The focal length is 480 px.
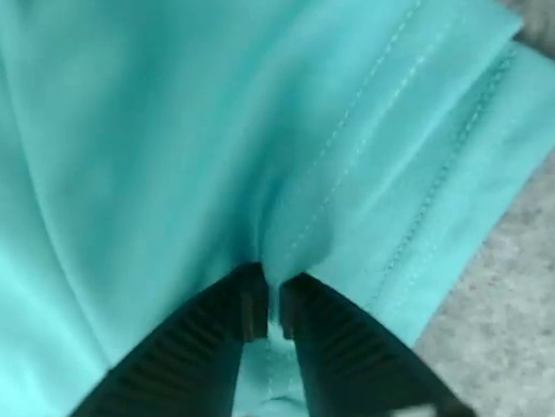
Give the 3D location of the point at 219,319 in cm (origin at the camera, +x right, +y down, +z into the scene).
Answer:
(-1.2, 2.4, 10.6)

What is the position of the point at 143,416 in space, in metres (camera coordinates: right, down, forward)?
(-0.023, 0.035, 0.084)

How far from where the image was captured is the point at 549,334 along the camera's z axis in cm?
11.3

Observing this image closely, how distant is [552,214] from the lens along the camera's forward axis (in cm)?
10.0

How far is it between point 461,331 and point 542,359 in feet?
0.070

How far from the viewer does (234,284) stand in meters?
0.116

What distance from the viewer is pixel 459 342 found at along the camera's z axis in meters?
0.118

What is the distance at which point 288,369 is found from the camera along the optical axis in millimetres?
126

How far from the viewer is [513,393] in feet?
0.403

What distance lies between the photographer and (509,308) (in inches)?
4.41

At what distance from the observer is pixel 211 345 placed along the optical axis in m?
0.101

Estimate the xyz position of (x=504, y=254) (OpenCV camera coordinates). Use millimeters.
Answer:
(51, 10, 106)

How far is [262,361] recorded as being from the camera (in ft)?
0.414
